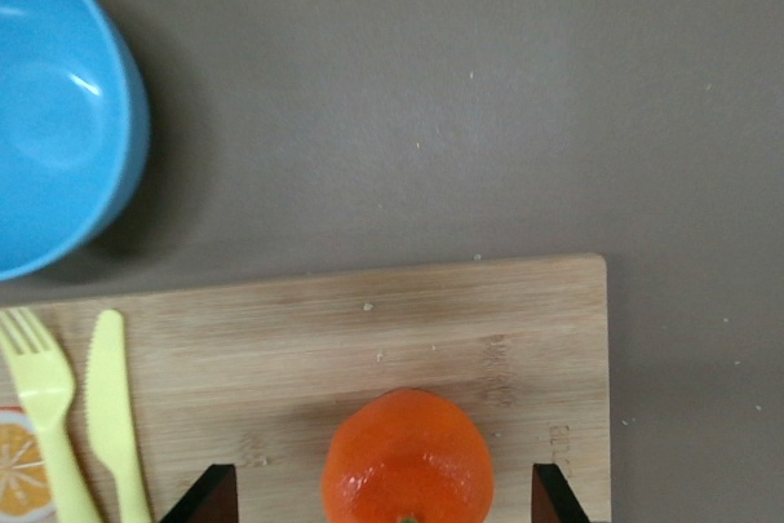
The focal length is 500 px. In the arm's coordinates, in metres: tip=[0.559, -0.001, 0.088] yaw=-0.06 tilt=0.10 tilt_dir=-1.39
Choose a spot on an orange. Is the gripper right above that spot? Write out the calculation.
Orange: pixel (408, 470)
Spot straight below the gripper: (389, 419)
Gap right in the picture ≈ 0.007 m
Gap up in the picture ≈ -0.014 m
Picture right, in the arm's axes = (cos(yaw), sin(yaw)) = (cos(-0.06), sin(-0.06)) = (0.998, -0.060)
Picture up, in the arm's axes = (-sin(yaw), cos(yaw)) = (0.060, 0.998)
Move = gap right * picture right + gap up * picture up = 0.007 * (0.998, -0.060) + (-0.014) * (0.060, 0.998) = (0.006, -0.014) m
Target = tip + move = (0.559, -0.001) + (0.006, -0.014) = (0.565, -0.015) m
Length of the move = sqrt(0.006^2 + (-0.014)^2) = 0.015 m
Lined up (within 0.02 m)? 0.015 < 0.02, so yes
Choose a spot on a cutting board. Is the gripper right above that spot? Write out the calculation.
Cutting board: pixel (248, 373)
Spot straight below the gripper: (389, 419)
Gap right in the picture ≈ -0.069 m
Gap up in the picture ≈ 0.008 m
Picture right, in the arm's axes = (cos(yaw), sin(yaw)) = (cos(-0.06), sin(-0.06)) = (0.998, -0.060)
Picture up, in the arm's axes = (-sin(yaw), cos(yaw)) = (0.060, 0.998)
Move = gap right * picture right + gap up * picture up = -0.069 * (0.998, -0.060) + 0.008 * (0.060, 0.998) = (-0.068, 0.012) m
Target = tip + move = (0.559, -0.001) + (-0.068, 0.012) = (0.491, 0.011) m
Length of the move = sqrt((-0.068)^2 + 0.012^2) = 0.069 m
Lined up (within 0.02 m)? 0.069 >= 0.02, so no
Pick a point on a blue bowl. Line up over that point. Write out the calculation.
Blue bowl: pixel (72, 96)
Spot straight below the gripper: (389, 419)
Gap right in the picture ≈ -0.137 m
Gap up in the picture ≈ 0.137 m
Picture right, in the arm's axes = (cos(yaw), sin(yaw)) = (cos(-0.06), sin(-0.06)) = (0.998, -0.060)
Picture up, in the arm's axes = (-sin(yaw), cos(yaw)) = (0.060, 0.998)
Move = gap right * picture right + gap up * picture up = -0.137 * (0.998, -0.060) + 0.137 * (0.060, 0.998) = (-0.129, 0.145) m
Target = tip + move = (0.559, -0.001) + (-0.129, 0.145) = (0.430, 0.144) m
Length of the move = sqrt((-0.129)^2 + 0.145^2) = 0.194 m
Lined up before the move (within 0.02 m)? 0.194 >= 0.02, so no
